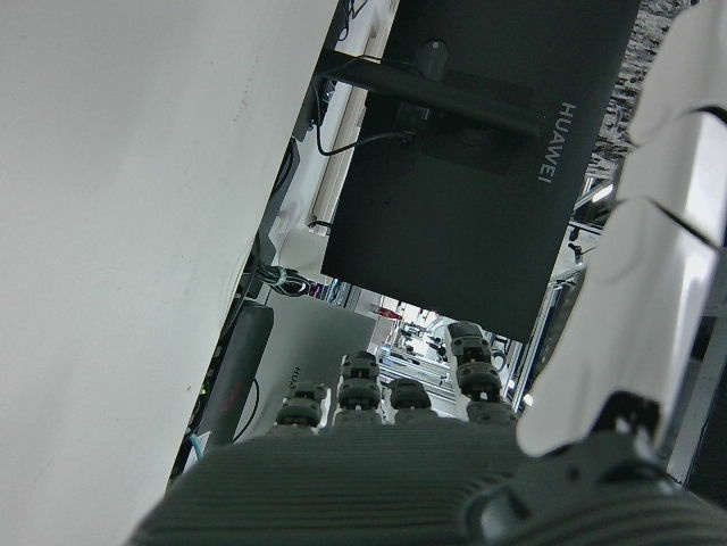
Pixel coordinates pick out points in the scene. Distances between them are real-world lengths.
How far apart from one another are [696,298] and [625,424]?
21mm

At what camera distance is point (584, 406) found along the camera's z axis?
7.7 cm

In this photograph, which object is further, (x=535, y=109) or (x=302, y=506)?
(x=535, y=109)

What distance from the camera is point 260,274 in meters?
0.654

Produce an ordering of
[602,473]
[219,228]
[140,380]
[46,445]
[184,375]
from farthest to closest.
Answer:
[184,375] > [219,228] > [140,380] > [46,445] > [602,473]

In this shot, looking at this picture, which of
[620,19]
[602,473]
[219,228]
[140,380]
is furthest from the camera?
[620,19]

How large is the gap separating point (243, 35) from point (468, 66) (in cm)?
42.0

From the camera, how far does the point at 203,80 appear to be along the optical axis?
0.353 m

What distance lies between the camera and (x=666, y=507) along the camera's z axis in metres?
0.068

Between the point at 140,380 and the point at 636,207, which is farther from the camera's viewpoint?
the point at 140,380

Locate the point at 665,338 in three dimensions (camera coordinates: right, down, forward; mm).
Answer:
(42, 9, 74)

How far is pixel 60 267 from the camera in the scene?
277 millimetres

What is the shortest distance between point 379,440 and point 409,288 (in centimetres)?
65.0

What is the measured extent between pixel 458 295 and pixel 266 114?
371mm

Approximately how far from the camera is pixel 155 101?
309mm

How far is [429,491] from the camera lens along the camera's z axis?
0.273 feet

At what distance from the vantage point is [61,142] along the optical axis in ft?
0.821

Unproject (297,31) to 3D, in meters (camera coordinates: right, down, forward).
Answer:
(-0.061, -0.222, 0.476)

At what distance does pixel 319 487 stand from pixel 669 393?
54mm

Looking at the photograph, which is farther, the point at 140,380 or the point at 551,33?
the point at 551,33

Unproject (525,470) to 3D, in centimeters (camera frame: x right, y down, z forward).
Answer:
(2.5, 3.0, 8.1)

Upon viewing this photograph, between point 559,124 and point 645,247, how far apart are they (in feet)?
2.206

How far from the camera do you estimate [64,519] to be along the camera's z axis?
36.3 centimetres
